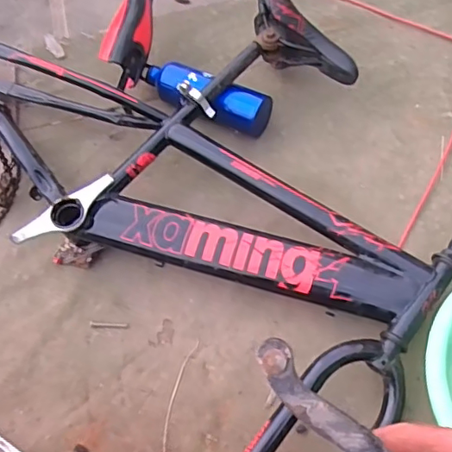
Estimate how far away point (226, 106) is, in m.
0.85
